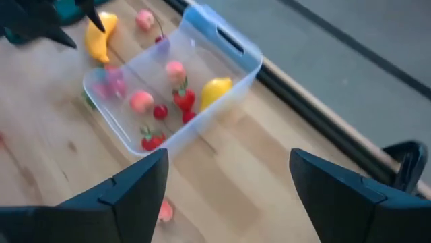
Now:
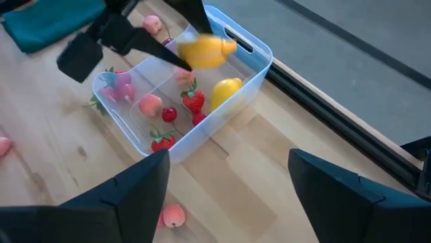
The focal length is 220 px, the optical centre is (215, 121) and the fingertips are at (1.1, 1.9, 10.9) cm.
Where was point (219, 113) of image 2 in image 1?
[210, 112]
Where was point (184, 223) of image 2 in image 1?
[171, 219]
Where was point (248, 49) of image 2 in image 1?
[239, 50]
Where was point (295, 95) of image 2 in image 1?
[284, 96]
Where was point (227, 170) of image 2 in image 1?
[215, 168]
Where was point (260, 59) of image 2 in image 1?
[251, 60]
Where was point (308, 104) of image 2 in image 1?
[296, 106]
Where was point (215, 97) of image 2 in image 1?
[206, 96]
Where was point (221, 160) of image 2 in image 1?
[209, 159]
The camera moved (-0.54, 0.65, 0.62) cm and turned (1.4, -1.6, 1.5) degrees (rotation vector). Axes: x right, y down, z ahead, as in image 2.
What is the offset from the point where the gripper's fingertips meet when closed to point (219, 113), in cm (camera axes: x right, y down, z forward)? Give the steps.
Same point in image 1: (210, 112)
Lens distortion: small
Corrected for the turn = (210, 112) rotated by (-1.4, 1.6, -1.5) degrees = (216, 117)
Shift in y = 117 − 113 = 4 px, too small to triangulate
Depth by eye ≈ 25.8 cm
Right of the camera = (x − centre x) × depth ÷ focal length = (219 − 215) × 25.8 ÷ 220 = 0.5 cm
Down from the camera = (y − centre y) × depth ÷ focal length = (113 − 121) × 25.8 ÷ 220 = -0.9 cm
Offset = (right, down, depth) − fingertips = (0.5, -0.9, 25.8) − (1.1, 1.9, 10.9) = (-0.6, -2.8, 14.9) cm
Between the fingers? no
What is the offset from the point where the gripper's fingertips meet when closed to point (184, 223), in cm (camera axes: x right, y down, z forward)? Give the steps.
Same point in image 1: (171, 219)
Lens distortion: small
Corrected for the turn = (171, 219) rotated by (-1.4, 1.6, -1.5) degrees = (180, 226)
Shift in x = 180 − 184 = -4 px, too small to triangulate
Depth by eye ≈ 27.0 cm
Right of the camera = (x − centre x) × depth ÷ focal length = (184 − 215) × 27.0 ÷ 220 = -3.8 cm
Down from the camera = (y − centre y) × depth ÷ focal length = (223 − 121) × 27.0 ÷ 220 = 12.5 cm
Offset = (right, down, depth) − fingertips = (-3.8, 12.5, 27.0) − (1.1, 1.9, 10.9) = (-4.9, 10.6, 16.1) cm
Between the fingers? no
